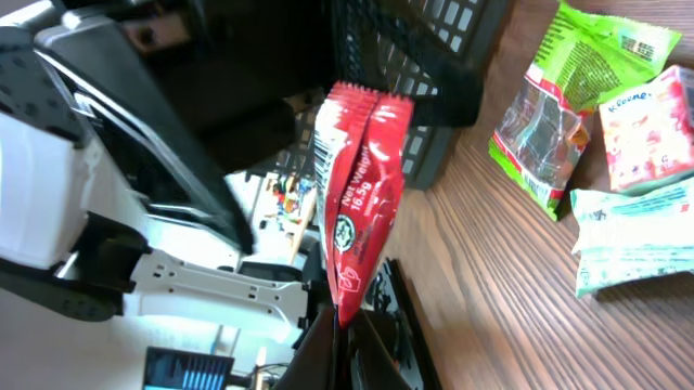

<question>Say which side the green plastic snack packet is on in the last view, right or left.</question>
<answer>Right.</answer>
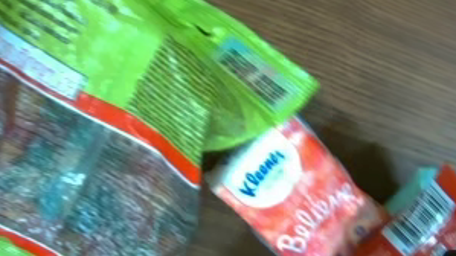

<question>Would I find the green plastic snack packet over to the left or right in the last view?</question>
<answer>Left.</answer>
